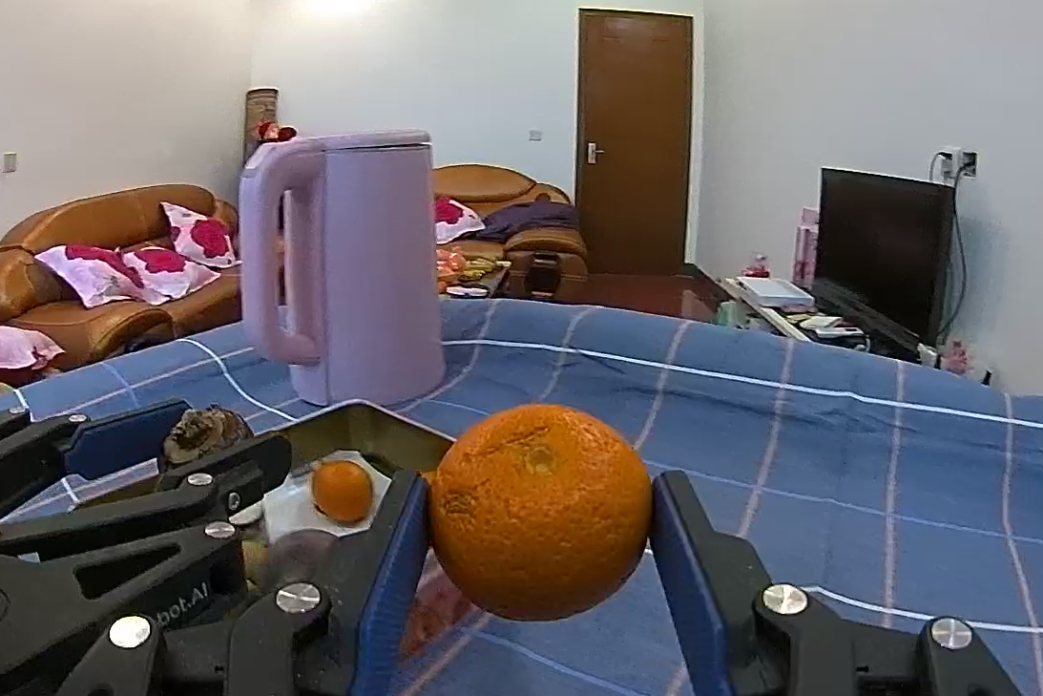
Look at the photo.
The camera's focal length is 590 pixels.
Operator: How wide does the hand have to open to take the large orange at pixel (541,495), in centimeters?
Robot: Around 4.2 cm, I'd say.
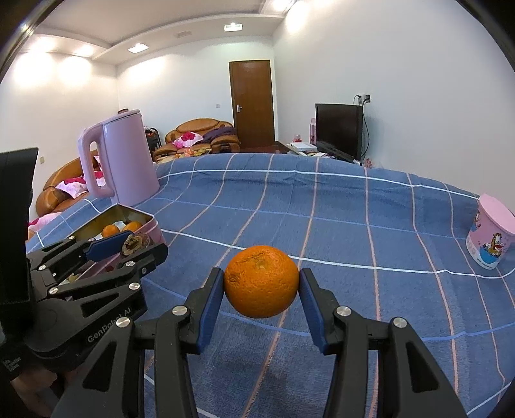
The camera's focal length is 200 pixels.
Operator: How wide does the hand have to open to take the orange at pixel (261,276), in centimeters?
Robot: Around 4.3 cm, I'd say.
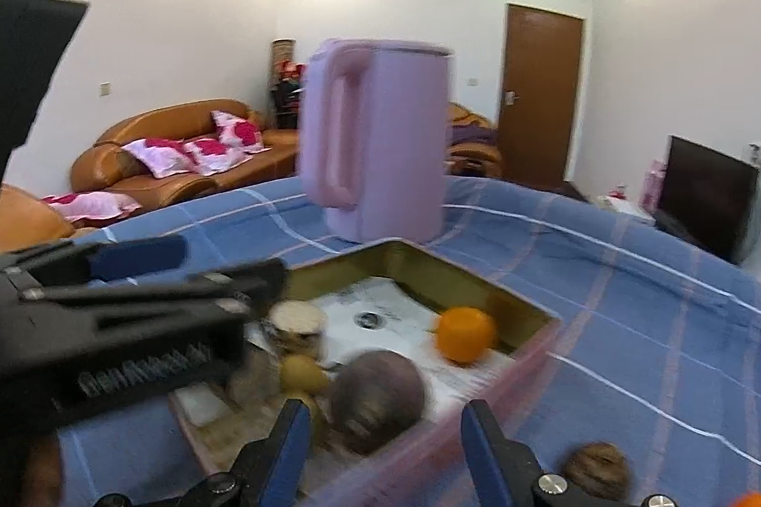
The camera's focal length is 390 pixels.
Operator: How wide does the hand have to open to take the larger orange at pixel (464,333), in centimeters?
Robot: Around 3.7 cm, I'd say.
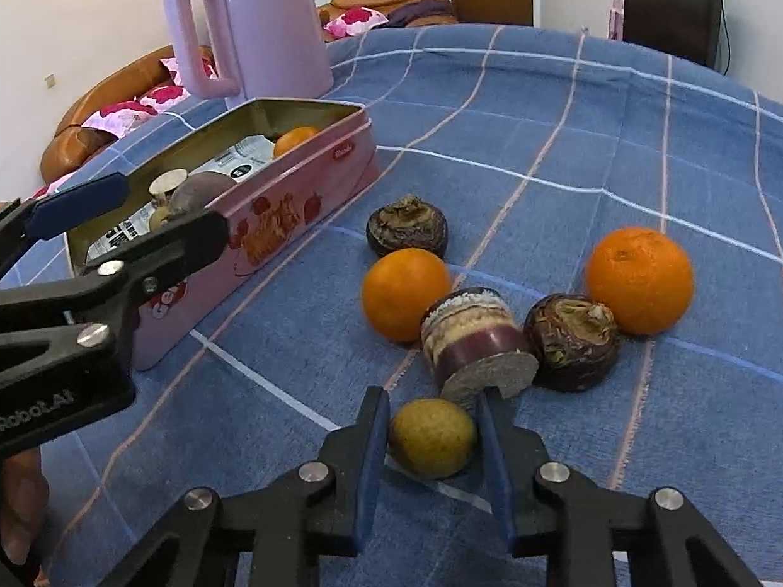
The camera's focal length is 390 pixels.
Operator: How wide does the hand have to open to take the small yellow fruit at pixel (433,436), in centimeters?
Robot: Around 2.6 cm, I'd say.
